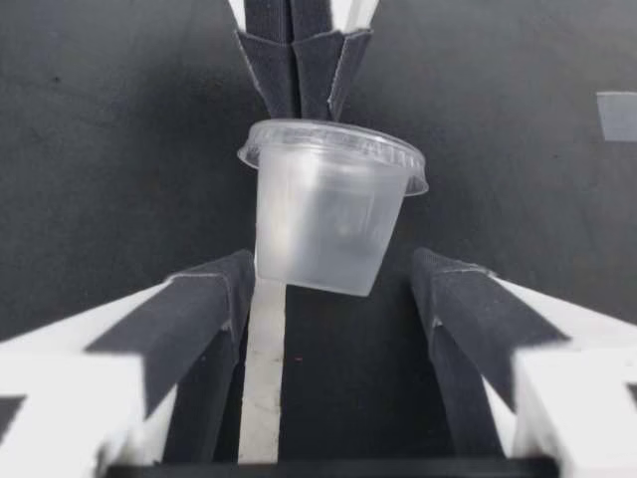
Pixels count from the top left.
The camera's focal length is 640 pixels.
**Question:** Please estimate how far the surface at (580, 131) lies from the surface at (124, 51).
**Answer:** around 138 millimetres

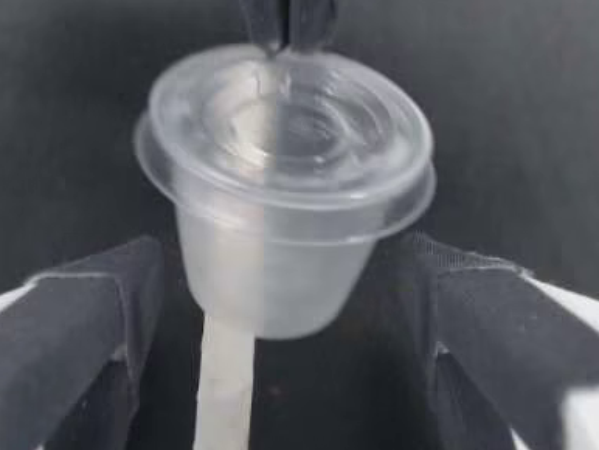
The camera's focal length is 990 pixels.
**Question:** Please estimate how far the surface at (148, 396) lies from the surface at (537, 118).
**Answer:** around 90 millimetres

